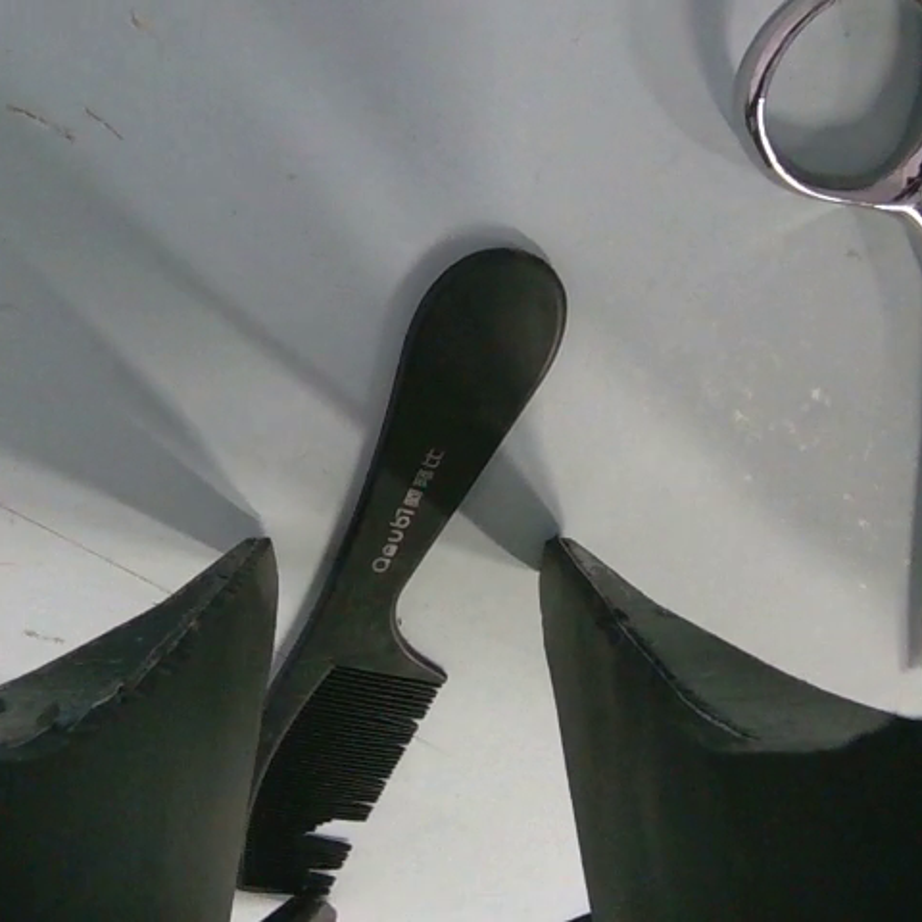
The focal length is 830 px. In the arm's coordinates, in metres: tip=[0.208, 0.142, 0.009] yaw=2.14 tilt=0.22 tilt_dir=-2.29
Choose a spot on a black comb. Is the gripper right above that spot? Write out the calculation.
Black comb: pixel (356, 682)
Going straight down, the gripper lands at: (409, 558)
Gap right in the picture ≈ -0.011 m
Gap up in the picture ≈ -0.038 m
Picture right, in the arm's axes = (cos(yaw), sin(yaw)) = (cos(2.14), sin(2.14)) = (-0.539, 0.842)
Picture up, in the arm's axes = (-sin(yaw), cos(yaw)) = (-0.842, -0.539)
Move = gap right * picture right + gap up * picture up = -0.011 * (-0.539, 0.842) + (-0.038) * (-0.842, -0.539) = (0.038, 0.011) m
Target = tip + move = (0.208, 0.142) + (0.038, 0.011) = (0.246, 0.153) m
Distance to move = sqrt(0.038^2 + 0.011^2) = 0.040 m
Lined up (within 0.02 m)? 0.040 >= 0.02, so no
